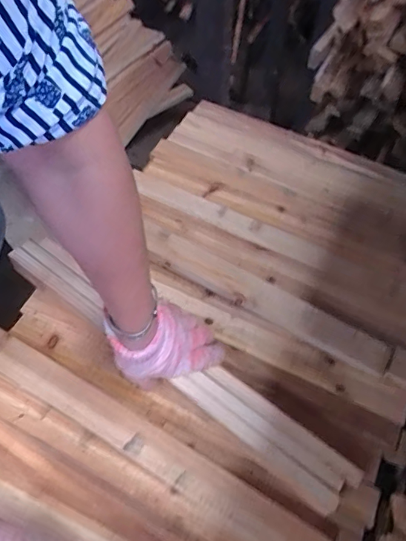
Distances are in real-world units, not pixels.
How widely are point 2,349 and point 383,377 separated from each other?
1.618ft

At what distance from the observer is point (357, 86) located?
3.473 feet

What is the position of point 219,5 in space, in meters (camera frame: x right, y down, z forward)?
(0.027, -0.443, 0.738)

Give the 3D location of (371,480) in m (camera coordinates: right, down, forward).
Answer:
(0.203, 0.252, 0.527)

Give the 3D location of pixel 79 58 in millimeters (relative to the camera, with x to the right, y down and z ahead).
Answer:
(-72, -124, 261)

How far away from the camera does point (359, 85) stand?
105.2 cm

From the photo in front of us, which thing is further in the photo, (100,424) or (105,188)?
(100,424)

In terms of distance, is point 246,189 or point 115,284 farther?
point 246,189

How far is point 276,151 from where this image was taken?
2.646 feet

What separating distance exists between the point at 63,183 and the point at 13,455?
361mm

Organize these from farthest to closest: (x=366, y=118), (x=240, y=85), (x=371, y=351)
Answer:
(x=240, y=85) > (x=366, y=118) > (x=371, y=351)

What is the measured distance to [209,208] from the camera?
2.388 ft

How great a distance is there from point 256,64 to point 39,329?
114.5cm

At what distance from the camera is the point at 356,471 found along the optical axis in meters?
0.492

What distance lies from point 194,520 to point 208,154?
1.886ft

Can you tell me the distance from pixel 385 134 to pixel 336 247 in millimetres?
624

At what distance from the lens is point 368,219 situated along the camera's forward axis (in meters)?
0.728

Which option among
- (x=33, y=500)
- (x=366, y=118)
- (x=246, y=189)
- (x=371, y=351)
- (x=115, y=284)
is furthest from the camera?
(x=366, y=118)

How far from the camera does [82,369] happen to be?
59.3cm

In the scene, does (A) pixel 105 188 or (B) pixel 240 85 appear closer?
(A) pixel 105 188

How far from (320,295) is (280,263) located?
0.078m

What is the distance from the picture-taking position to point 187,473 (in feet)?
1.643

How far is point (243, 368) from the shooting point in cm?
59.3
